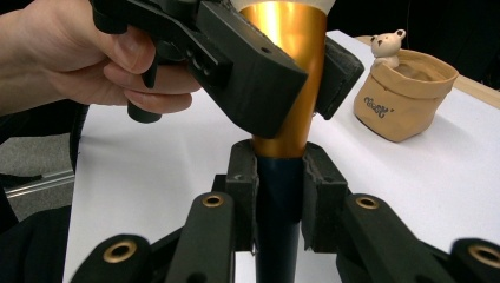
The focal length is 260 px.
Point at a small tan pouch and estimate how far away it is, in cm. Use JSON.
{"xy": [400, 97], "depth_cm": 25.4}
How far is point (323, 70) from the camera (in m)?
0.092
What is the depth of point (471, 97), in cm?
35.1
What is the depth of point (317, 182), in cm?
7.0
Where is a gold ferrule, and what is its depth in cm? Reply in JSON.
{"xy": [290, 21], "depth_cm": 7.1}
